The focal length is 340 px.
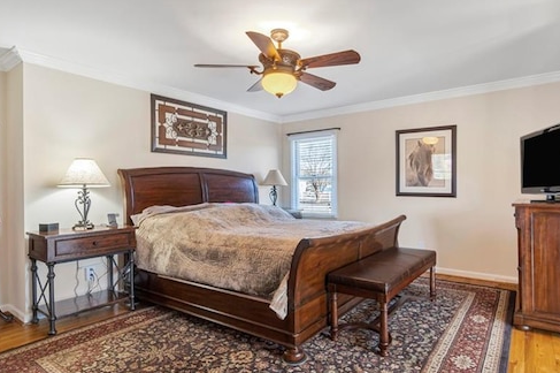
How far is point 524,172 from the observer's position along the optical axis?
315 cm

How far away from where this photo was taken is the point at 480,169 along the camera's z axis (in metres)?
4.13

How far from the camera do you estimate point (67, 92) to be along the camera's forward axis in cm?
352

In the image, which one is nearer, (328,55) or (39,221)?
(328,55)

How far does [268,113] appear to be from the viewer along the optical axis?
574cm

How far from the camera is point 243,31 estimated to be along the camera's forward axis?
2802 mm

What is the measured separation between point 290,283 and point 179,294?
4.30 ft

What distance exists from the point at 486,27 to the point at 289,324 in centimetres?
270

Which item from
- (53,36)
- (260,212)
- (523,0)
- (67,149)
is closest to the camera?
(523,0)

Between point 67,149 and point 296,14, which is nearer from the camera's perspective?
point 296,14

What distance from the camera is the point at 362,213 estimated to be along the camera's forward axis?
16.8 ft

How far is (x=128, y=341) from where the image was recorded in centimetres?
269

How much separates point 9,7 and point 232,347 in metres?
2.82

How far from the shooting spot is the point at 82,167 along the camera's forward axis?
3249 millimetres

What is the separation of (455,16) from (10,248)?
435cm

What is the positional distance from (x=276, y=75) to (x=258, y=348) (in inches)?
78.9

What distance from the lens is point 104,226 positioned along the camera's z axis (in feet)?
11.6

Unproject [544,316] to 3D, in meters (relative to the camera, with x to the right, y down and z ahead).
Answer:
(2.08, 1.02, 2.56)

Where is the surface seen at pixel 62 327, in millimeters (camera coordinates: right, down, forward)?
(-1851, 1211, 3038)

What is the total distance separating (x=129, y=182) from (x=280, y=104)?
7.89 ft

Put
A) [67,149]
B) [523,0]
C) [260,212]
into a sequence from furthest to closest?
[260,212]
[67,149]
[523,0]

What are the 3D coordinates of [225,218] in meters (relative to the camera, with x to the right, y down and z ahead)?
(-0.57, 0.34, 3.71)

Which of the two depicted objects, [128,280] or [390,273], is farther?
[128,280]
